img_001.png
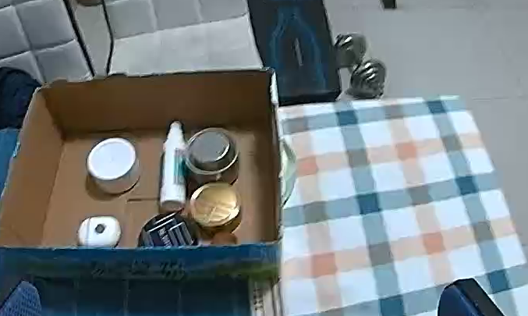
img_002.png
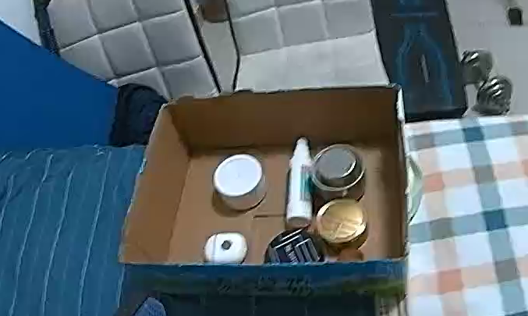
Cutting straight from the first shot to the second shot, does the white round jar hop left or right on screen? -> Right.
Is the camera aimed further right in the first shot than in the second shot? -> Yes.
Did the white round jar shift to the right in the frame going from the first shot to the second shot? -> Yes.
